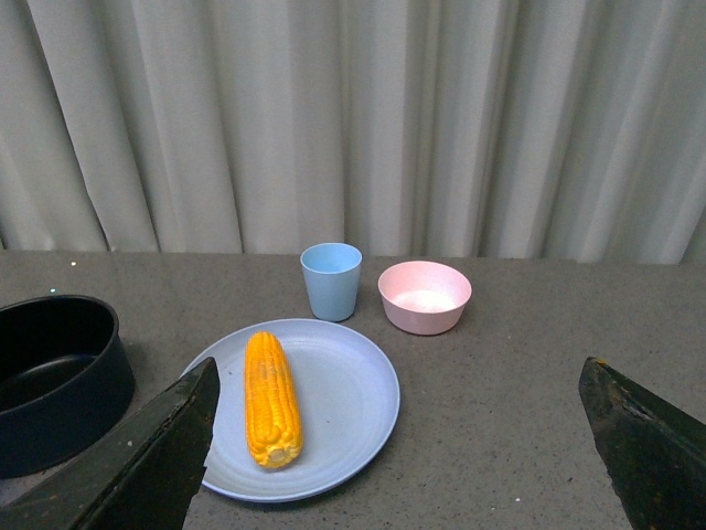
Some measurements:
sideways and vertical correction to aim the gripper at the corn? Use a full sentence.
For a straight-on approach to the corn, shift the end effector 7.7 cm left and 22.9 cm down.
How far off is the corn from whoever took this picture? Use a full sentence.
The picture puts the corn at a depth of 37.3 cm.
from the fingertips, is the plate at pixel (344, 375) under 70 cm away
Yes.
